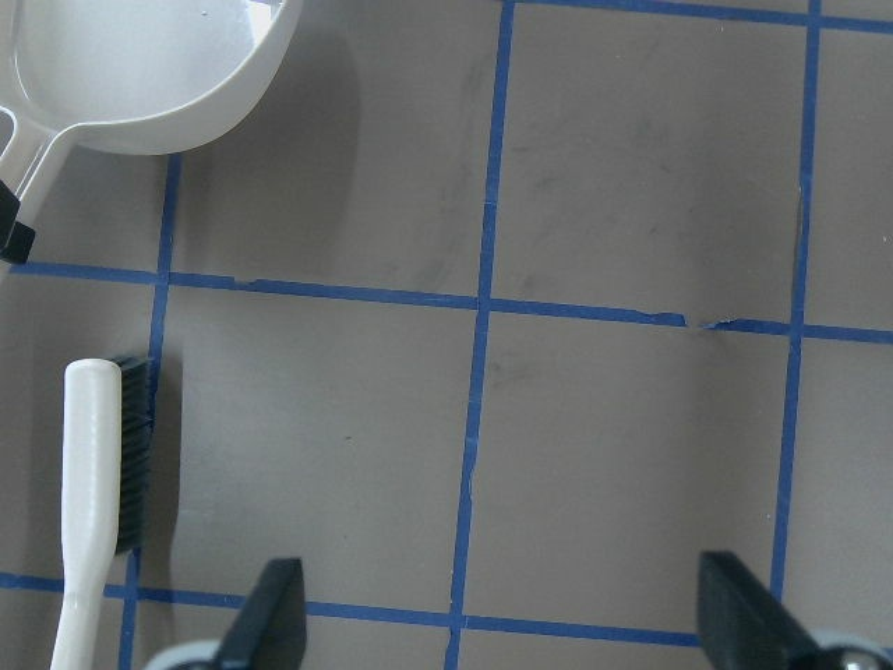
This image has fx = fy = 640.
<question>Am I, at my fingertips, closer than 81 centimeters to the white brush handle located at (91,440)? True or false?</question>
<answer>true</answer>
